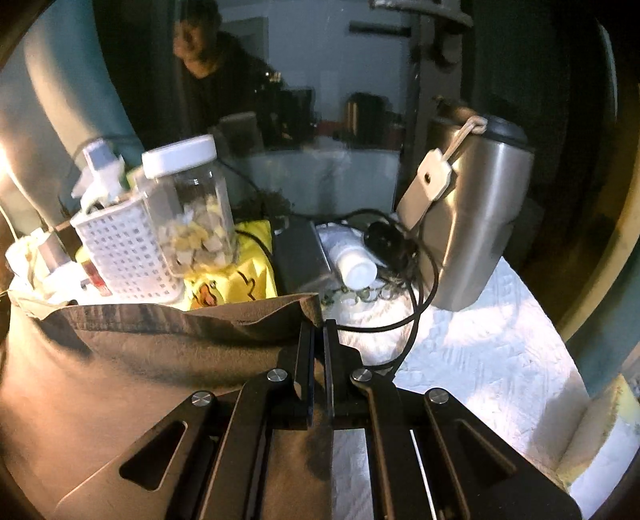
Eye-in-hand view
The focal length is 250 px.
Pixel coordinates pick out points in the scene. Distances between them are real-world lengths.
Question: Determine the distance from pixel (113,281) to pixel (375,330). Don't use digits.
Answer: twenty-six centimetres

Question: Would you say pixel (213,82) or pixel (235,369) is farther from the camera?
Answer: pixel (213,82)

Question: Estimate depth: pixel (477,251). Don't use digits.
Answer: sixteen centimetres

Question: Which of pixel (375,330) and pixel (294,113) is at the front, depth-wise?
Answer: pixel (375,330)

Question: Out of pixel (113,281) and pixel (499,354), which is closer in?
Answer: pixel (499,354)

Question: distance between pixel (213,82) and pixel (499,354)? Don't use digits.
Answer: forty-three centimetres

